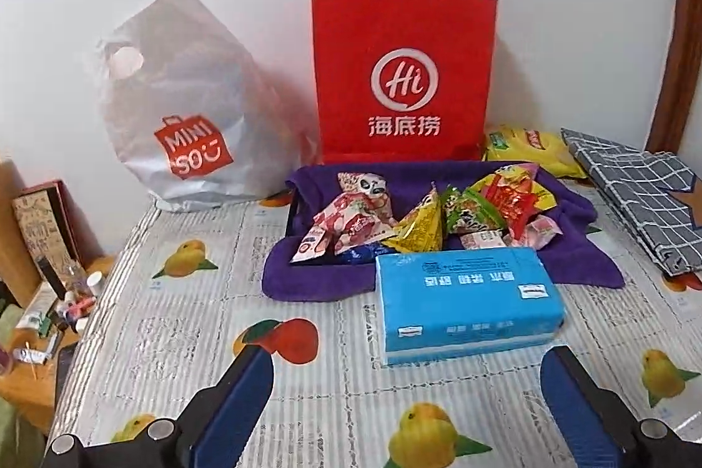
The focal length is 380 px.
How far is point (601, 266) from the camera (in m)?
0.40
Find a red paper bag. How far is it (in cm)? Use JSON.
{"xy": [404, 75], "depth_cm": 45.1}
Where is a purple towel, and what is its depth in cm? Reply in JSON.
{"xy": [576, 243], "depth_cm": 40.7}
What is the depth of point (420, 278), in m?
0.32
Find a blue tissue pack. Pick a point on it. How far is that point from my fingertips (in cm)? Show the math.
Where the fingertips would meet: at (406, 347), depth ~ 13.1 cm
Blue tissue pack: at (466, 303), depth ~ 30.3 cm
Forward = object depth - fingertip depth = 30.3 - 13.1 = 17.2 cm
Right of the fingertips ~ 4.8 cm
Down from the fingertips ~ 1.1 cm
Total distance = sqrt(forward**2 + right**2 + down**2) = sqrt(17.2**2 + 4.8**2 + 1.1**2) = 17.9 cm
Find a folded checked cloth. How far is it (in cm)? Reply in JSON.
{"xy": [657, 199], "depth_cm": 52.5}
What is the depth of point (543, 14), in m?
0.53
